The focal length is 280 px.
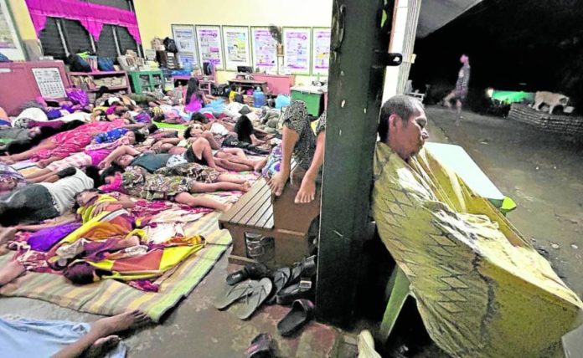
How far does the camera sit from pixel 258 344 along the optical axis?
1415mm

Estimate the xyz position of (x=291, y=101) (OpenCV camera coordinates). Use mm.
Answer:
(3, -487, 1789)

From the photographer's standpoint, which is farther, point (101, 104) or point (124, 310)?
point (101, 104)

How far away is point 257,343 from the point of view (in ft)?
4.67

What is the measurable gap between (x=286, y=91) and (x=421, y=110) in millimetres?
7010

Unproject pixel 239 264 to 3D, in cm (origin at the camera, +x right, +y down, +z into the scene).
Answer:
(-38, 62, 204)

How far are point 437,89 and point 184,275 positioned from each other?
1004 centimetres

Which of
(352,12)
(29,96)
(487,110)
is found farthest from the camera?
(487,110)

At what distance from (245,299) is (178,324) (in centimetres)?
38

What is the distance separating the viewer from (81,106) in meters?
5.64

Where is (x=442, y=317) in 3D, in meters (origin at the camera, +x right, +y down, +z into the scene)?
(0.60, 0.55, 1.13)

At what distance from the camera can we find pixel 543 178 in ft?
11.9

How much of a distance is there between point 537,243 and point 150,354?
9.53 ft

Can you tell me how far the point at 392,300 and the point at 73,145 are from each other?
4.33 metres

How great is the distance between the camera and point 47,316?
1.62 m

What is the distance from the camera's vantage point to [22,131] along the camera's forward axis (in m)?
4.00

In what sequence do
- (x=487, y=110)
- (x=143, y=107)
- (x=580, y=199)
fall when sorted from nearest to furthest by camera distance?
(x=580, y=199), (x=143, y=107), (x=487, y=110)

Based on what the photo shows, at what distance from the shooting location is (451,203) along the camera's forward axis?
144 cm

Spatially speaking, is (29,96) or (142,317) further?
(29,96)

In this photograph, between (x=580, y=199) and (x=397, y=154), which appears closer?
(x=397, y=154)

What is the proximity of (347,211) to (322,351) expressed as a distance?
0.75 meters

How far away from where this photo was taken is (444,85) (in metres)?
9.40

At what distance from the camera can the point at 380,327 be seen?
4.76 feet
